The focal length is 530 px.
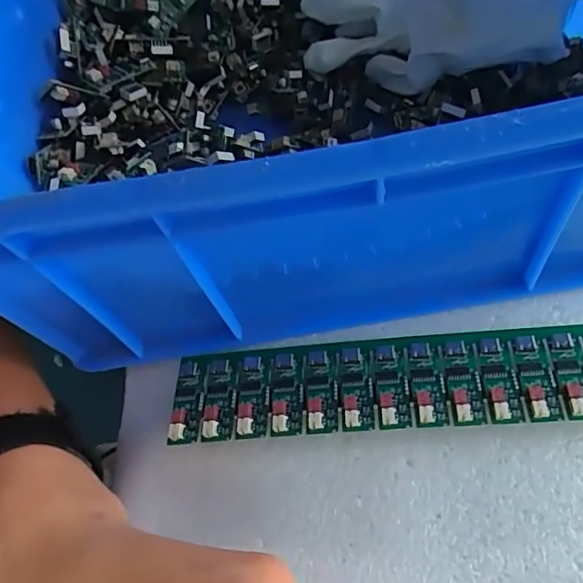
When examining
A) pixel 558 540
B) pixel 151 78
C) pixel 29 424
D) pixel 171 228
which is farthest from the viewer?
pixel 151 78

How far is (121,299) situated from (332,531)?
134 millimetres

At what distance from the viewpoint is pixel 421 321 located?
259 millimetres

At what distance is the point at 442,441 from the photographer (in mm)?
230

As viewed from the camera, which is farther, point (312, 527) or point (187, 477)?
point (187, 477)

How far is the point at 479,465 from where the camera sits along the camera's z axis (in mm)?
222

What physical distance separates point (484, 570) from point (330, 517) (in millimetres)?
64

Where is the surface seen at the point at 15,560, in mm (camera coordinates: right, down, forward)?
(-94, 92, 186)

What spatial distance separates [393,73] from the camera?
308mm

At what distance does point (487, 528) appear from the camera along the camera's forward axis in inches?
8.33

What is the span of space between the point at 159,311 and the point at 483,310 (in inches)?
6.12

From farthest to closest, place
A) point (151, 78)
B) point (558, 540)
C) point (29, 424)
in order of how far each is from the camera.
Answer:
point (151, 78) → point (29, 424) → point (558, 540)

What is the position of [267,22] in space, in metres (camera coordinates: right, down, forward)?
(-0.016, -0.180, 0.354)

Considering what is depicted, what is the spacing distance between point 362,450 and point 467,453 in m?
0.046

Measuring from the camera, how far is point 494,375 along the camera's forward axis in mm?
229

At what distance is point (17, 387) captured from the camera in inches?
10.34

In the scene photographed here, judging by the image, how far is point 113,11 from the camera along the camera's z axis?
322 mm

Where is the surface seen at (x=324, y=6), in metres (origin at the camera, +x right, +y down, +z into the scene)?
(0.021, -0.177, 0.326)

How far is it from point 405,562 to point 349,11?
302 millimetres

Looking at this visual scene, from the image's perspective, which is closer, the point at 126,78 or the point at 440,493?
the point at 440,493

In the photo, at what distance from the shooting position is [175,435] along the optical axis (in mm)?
241

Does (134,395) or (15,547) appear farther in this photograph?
(134,395)

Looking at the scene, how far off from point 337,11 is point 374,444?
0.257 m
